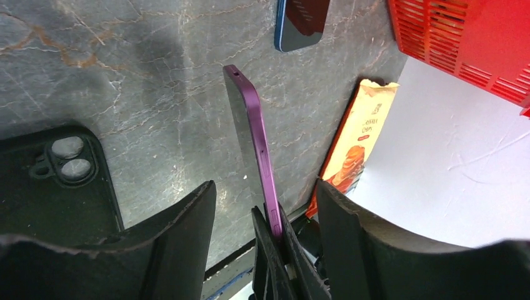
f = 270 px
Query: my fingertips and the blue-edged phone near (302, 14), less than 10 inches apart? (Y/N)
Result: Y
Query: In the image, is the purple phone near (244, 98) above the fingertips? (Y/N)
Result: Y
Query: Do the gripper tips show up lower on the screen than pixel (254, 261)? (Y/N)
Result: N
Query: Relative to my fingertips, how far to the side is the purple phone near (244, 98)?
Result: 0.4 inches to the left
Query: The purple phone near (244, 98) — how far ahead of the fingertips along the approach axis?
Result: 1.0 inches
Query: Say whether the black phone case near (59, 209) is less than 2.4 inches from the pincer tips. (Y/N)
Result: N
